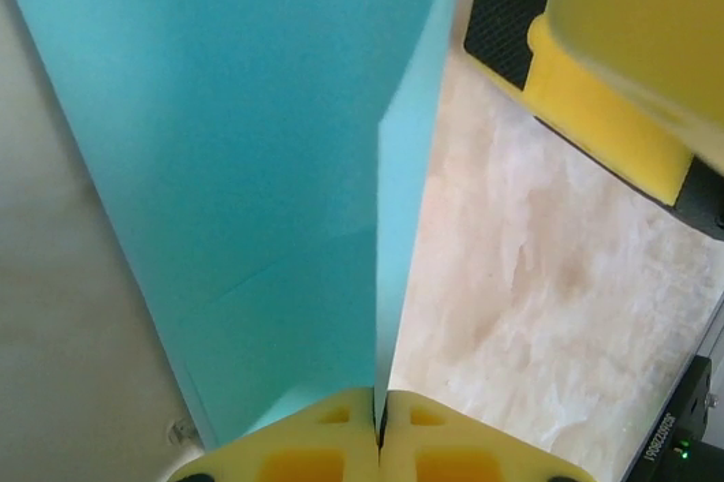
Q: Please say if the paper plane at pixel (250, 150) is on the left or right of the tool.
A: left
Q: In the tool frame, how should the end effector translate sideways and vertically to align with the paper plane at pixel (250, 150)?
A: 22 millimeters left, 44 millimeters up
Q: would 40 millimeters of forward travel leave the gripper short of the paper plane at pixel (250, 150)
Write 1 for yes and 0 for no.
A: 0
